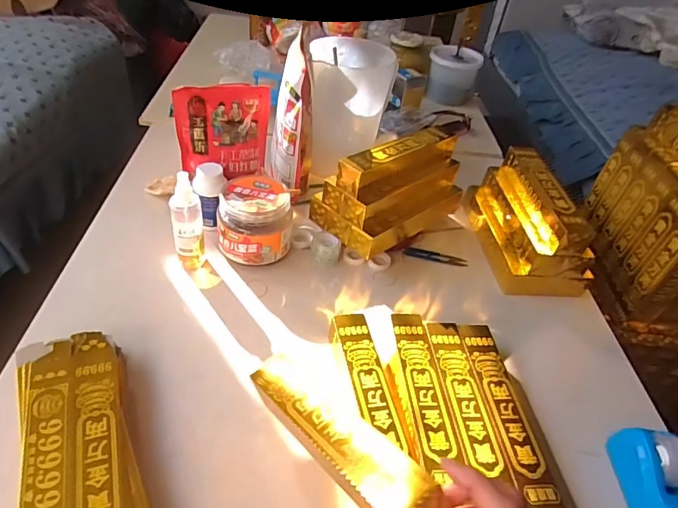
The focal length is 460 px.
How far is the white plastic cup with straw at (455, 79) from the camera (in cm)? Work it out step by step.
Edge pixels: (452, 45), (452, 106)
Actual size ≈ 15.5 cm
Size in pixels = 106 − 45 = 61 px
Distance from the camera = focal length × actual size ÷ size in pixels = 460 × 15.5 ÷ 61 = 116.9 cm
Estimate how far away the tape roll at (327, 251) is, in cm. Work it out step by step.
Edge pixels: (325, 231), (325, 266)
Actual size ≈ 5.4 cm
Size in pixels = 266 − 231 = 35 px
Distance from the camera = focal length × actual size ÷ size in pixels = 460 × 5.4 ÷ 35 = 71.0 cm
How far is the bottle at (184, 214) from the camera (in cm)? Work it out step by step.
Edge pixels: (180, 170), (194, 269)
Actual size ≈ 13.8 cm
Size in pixels = √((194 − 180)² + (269 − 170)²) = 100 px
Distance from the camera = focal length × actual size ÷ size in pixels = 460 × 13.8 ÷ 100 = 63.5 cm
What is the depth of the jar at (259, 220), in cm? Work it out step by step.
Edge pixels: (255, 174), (255, 266)
Actual size ≈ 13.8 cm
Size in pixels = 266 − 174 = 92 px
Distance from the camera = focal length × actual size ÷ size in pixels = 460 × 13.8 ÷ 92 = 69.0 cm
